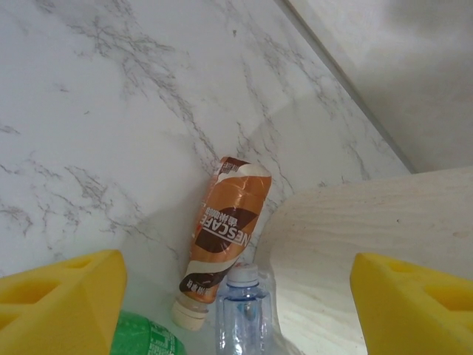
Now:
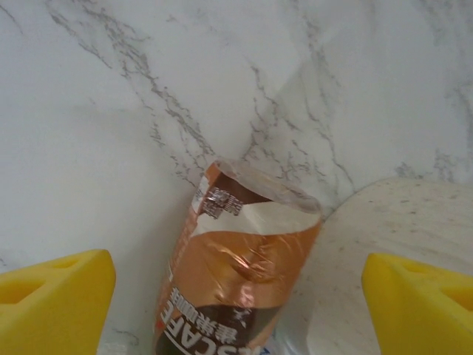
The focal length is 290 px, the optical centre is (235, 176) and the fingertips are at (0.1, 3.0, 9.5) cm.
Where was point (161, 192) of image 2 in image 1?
[195, 175]
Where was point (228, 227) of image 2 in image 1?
[233, 176]
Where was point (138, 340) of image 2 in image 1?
[178, 256]
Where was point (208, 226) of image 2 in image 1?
[223, 177]
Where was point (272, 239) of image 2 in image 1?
[251, 178]
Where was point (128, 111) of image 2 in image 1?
[184, 136]
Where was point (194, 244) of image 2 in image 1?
[217, 186]
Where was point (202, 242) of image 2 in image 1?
[221, 184]
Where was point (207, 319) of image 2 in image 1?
[224, 214]
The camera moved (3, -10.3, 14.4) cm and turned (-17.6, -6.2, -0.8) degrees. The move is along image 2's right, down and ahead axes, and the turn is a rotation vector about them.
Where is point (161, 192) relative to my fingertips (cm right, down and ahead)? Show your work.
Match in image 1: (195, 175)
Lens distortion: small
Without the rotation = (195, 175) rotated by (17.6, 6.2, 0.8) degrees = (226, 83)
Disparity in y = 83 − 192 = -109 px
Pixels from centre = 83 − 176 = -93 px
Depth = (focal length × move down − pixels from centre × move ahead) / disparity = (290 × (-10.3) − (-93) × 14.4) / (-109) = (-2987 − (-1339.2)) / (-109) = -1647.8 / (-109) = 15.1 cm
Right of the camera = (x − centre x) × depth / focal length = (161 − 235) × 15.1 / 290 = -3.9 cm
Down from the camera = (y − centre y) × depth / focal length = (192 − 176) × 15.1 / 290 = 0.8 cm
From the fingertips = (right, down, depth) − fingertips = (-3.9, 0.8, 15.1) − (0.1, 3.0, 9.5) = (-4.0, -2.2, 5.6) cm
Is that point where the fingertips would close? no
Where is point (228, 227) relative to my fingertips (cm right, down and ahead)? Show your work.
Match in image 1: (233, 176)
Lens distortion: small
Without the rotation = (233, 176) rotated by (17.6, 6.2, 0.8) degrees = (266, 84)
Disparity in y = 84 − 227 = -143 px
Pixels from centre = 84 − 176 = -92 px
Depth = (focal length × move down − pixels from centre × move ahead) / disparity = (290 × (-10.3) − (-92) × 14.4) / (-143) = (-2987 − (-1324.8)) / (-143) = -1662.2 / (-143) = 11.6 cm
Right of the camera = (x − centre x) × depth / focal length = (228 − 235) × 11.6 / 290 = -0.3 cm
Down from the camera = (y − centre y) × depth / focal length = (227 − 176) × 11.6 / 290 = 2.0 cm
From the fingertips = (right, down, depth) − fingertips = (-0.3, 2.0, 11.6) − (0.1, 3.0, 9.5) = (-0.4, -1.0, 2.1) cm
Is that point where the fingertips would close? no
